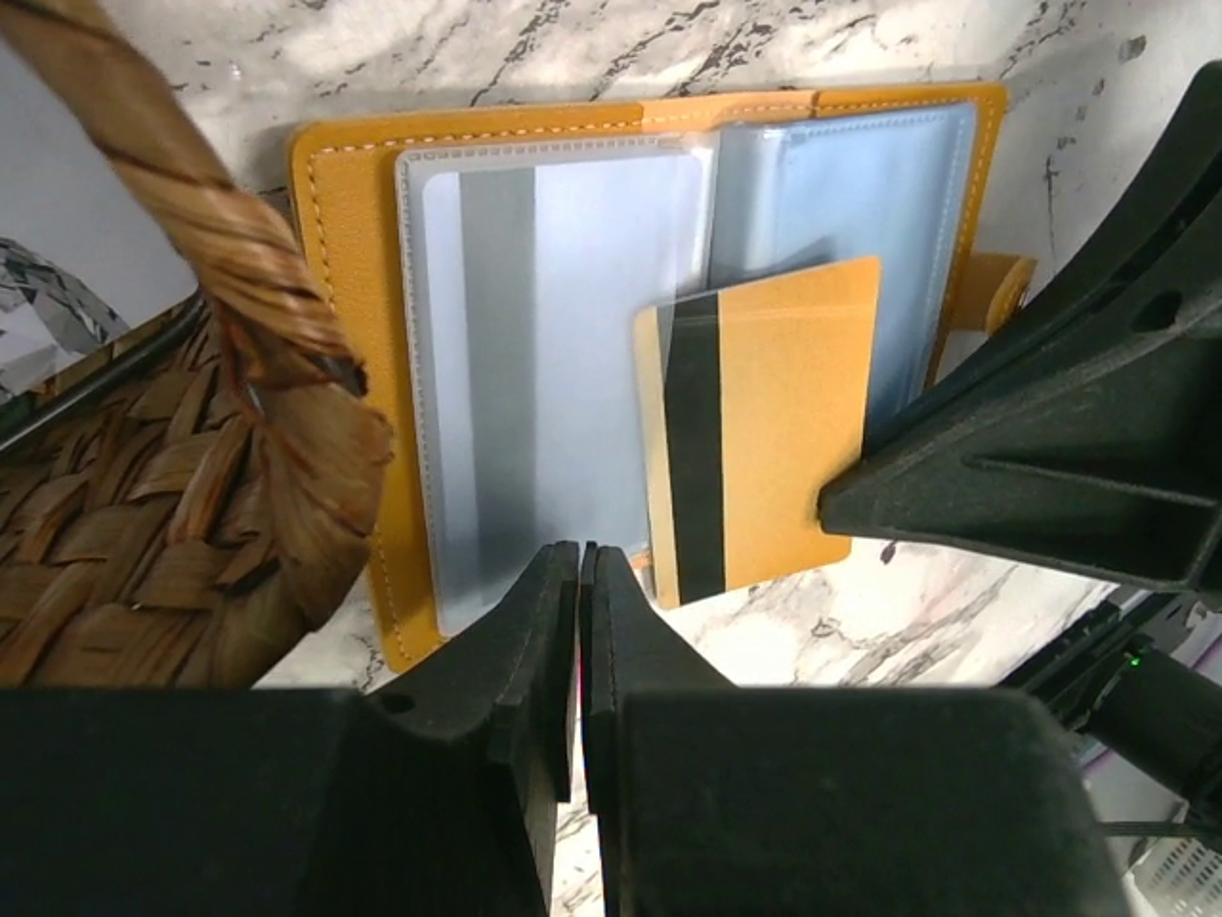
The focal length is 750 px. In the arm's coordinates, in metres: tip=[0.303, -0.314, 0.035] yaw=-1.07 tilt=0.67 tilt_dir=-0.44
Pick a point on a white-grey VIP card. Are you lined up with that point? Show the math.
White-grey VIP card: pixel (537, 243)
Where the gripper would land, going straight down: (577, 556)
Error right in the image ~ -0.002 m
Error up in the image ~ 0.061 m
Image right, in the arm's axes = (cos(yaw), sin(yaw)) = (cos(-1.07), sin(-1.07)) = (0.480, -0.877)
Image up, in the arm's axes = (-sin(yaw), cos(yaw)) = (0.877, 0.480)
Move = error right * image right + error up * image up = -0.002 * (0.480, -0.877) + 0.061 * (0.877, 0.480) = (0.053, 0.031) m
New position = tip + move = (0.303, -0.314) + (0.053, 0.031) = (0.356, -0.283) m
Length of the move = sqrt(0.053**2 + 0.031**2) = 0.061 m
Lined up (within 0.02 m)? 0.061 >= 0.02, so no
